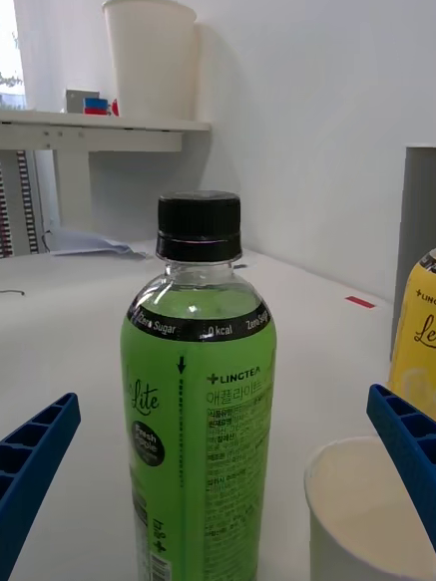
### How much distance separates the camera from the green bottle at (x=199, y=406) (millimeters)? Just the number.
136

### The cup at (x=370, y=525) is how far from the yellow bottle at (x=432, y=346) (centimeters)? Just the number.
9.6

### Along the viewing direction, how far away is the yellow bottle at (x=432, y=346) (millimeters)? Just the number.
208

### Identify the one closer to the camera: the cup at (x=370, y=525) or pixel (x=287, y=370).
cup at (x=370, y=525)

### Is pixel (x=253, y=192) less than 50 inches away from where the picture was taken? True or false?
true

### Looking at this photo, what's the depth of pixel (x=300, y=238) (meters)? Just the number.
0.752

